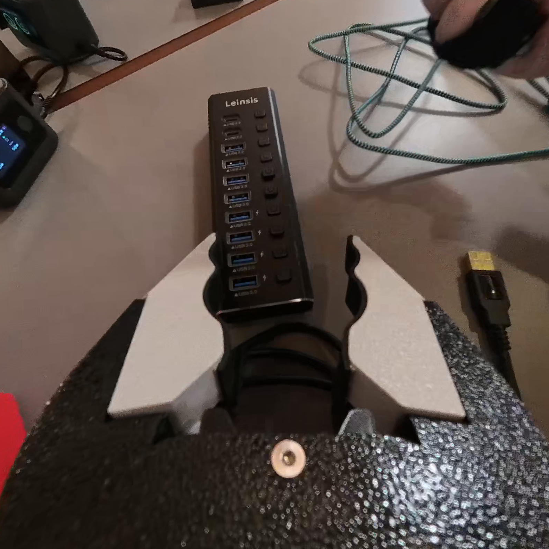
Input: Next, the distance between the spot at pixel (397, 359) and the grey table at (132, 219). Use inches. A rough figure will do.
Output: 7 inches
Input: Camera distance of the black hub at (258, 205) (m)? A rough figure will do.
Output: 0.16 metres
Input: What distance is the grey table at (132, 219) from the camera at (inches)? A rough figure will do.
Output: 8 inches
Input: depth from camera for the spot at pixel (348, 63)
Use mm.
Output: 232 millimetres
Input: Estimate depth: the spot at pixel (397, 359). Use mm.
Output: 72 millimetres
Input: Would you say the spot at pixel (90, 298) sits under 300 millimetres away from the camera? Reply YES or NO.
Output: YES
